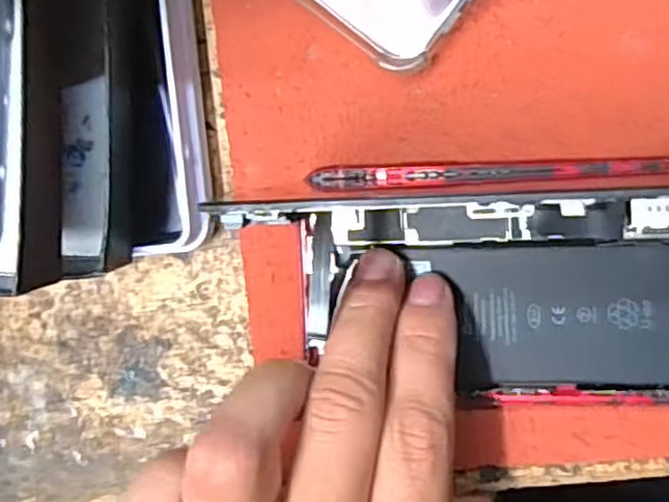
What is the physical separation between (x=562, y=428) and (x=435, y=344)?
58mm

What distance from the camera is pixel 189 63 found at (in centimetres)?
22.6

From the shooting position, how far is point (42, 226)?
19.9 cm

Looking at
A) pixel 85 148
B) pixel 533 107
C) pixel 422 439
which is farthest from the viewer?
pixel 85 148

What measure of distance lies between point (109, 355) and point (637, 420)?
0.584 feet

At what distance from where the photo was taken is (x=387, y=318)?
0.199 meters

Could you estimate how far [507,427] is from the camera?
0.220 metres

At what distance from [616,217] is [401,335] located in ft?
0.239

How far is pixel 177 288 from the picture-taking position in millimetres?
248

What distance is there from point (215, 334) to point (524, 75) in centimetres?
13.5

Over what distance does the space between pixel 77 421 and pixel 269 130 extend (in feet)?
0.405

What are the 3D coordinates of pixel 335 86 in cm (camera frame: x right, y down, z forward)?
(0.1, -5.3, 22.0)

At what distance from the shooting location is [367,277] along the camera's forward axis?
207 millimetres

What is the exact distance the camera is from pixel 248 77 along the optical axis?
0.226 meters

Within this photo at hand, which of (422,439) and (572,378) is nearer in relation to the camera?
(422,439)

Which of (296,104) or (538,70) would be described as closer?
(538,70)

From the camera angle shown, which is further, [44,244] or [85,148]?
[85,148]

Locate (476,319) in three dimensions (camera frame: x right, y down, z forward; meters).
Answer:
(0.045, 0.021, 0.213)

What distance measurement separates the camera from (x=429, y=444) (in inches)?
7.21

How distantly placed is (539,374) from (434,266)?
0.047 meters

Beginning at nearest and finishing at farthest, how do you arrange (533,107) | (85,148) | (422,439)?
(422,439) → (533,107) → (85,148)

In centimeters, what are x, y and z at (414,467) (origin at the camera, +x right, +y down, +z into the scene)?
(2.2, 5.5, 18.2)

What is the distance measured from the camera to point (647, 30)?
0.191m
